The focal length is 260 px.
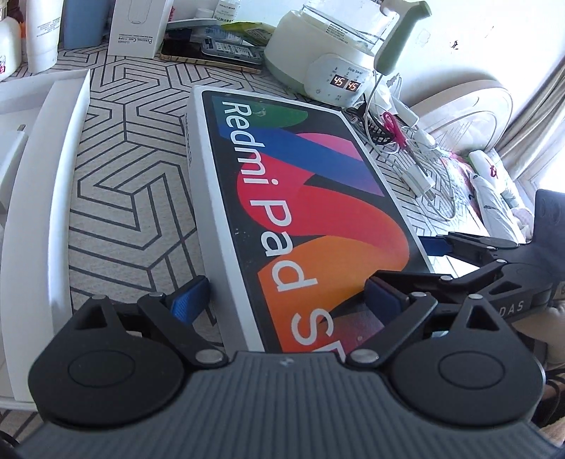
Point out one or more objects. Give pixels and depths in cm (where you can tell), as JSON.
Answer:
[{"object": "tabletop", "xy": [134, 198], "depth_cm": 16.6}, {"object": "window", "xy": [551, 177]}]

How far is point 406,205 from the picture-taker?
31.8cm

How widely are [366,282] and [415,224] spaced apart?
0.666ft

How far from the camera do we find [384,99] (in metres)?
0.434

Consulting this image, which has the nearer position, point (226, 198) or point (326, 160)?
point (226, 198)

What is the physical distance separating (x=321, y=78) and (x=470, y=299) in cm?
32.0

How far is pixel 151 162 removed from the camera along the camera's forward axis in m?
0.188

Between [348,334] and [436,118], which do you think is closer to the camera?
[348,334]

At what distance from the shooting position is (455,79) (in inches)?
30.53

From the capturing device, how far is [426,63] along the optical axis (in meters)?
0.652

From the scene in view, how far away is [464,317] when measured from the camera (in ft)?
0.231

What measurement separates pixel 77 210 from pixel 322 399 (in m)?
0.182

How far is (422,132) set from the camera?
468 millimetres

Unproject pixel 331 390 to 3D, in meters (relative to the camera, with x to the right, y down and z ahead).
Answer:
(0.010, 0.038, 0.049)

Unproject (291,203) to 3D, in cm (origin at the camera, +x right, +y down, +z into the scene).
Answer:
(0.3, -0.9, 16.4)

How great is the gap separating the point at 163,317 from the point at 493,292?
0.152 m

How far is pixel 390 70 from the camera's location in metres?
0.274

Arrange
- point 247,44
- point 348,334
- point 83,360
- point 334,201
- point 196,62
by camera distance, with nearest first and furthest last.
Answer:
point 83,360 < point 348,334 < point 334,201 < point 196,62 < point 247,44
